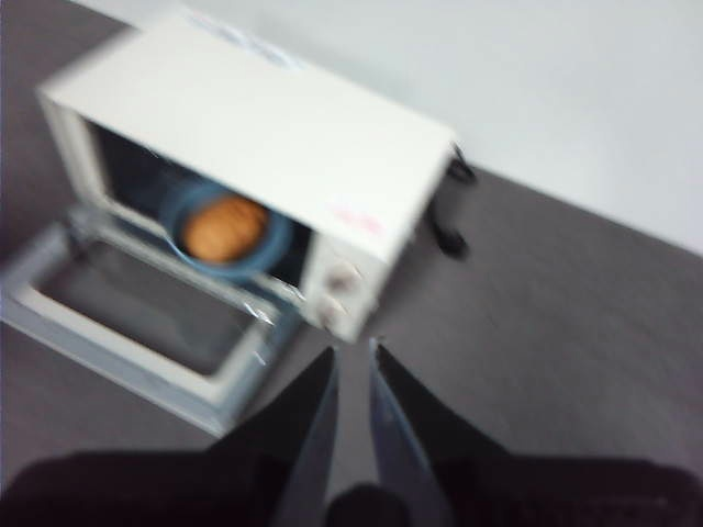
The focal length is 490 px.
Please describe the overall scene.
A white toaster oven with its door lowered rests on a dark grey surface in front of a pale wall. A blue bowl containing a rounded, brownish-orange item is inside the oven, and a black cord is visible behind the appliance. The dark fingers of a gripper extend into view from the bottom of the image.
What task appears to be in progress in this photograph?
Moving food into or out of a toaster oven
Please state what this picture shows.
The picture shows a white toaster oven with its door open and a blue bowl holding a brownish-orange item inside, viewed from above a gripper.
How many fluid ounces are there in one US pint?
16 fluid ounces
Can you measure the potato located at (x=223, y=227) to the bowl located at (x=278, y=250), in centimeters?
~5.9 cm
